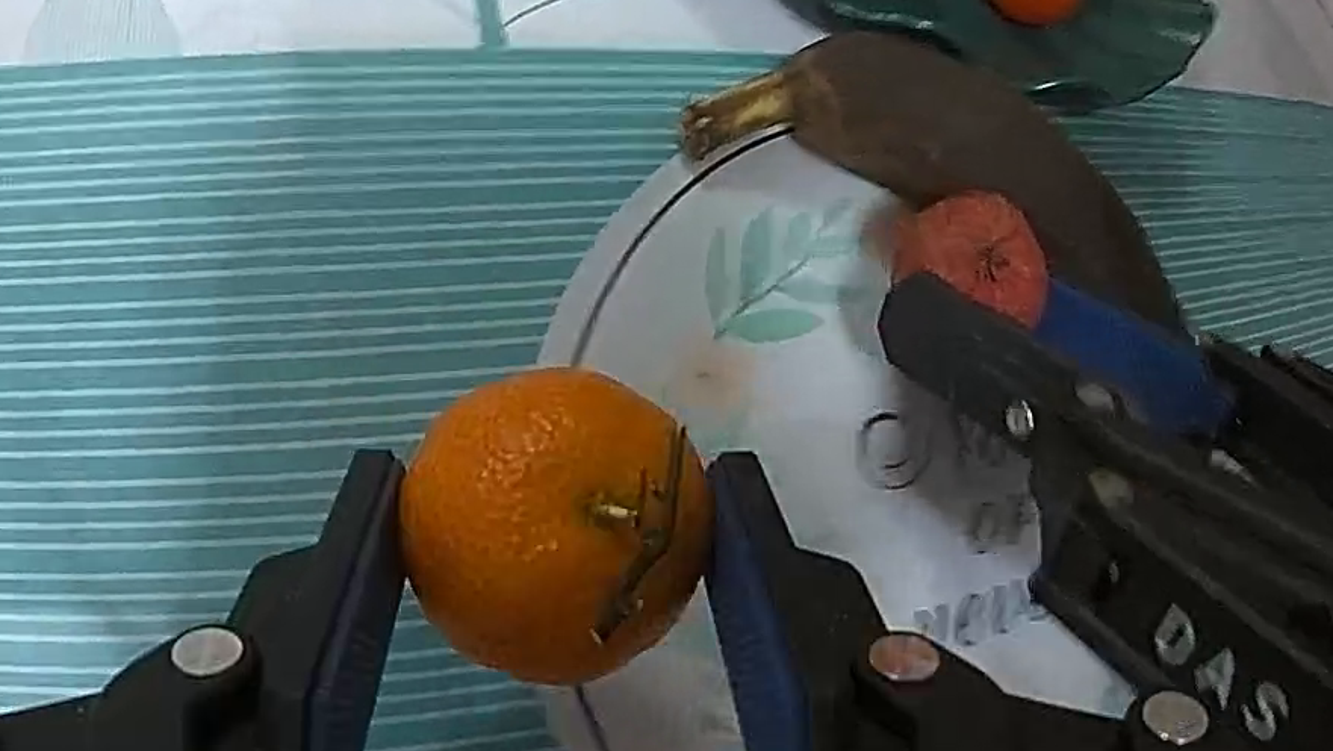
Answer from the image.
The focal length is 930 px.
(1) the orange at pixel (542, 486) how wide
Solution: 35 mm
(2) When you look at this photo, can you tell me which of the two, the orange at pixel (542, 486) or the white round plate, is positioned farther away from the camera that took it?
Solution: The white round plate
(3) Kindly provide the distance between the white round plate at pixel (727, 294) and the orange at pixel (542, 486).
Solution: 101 mm
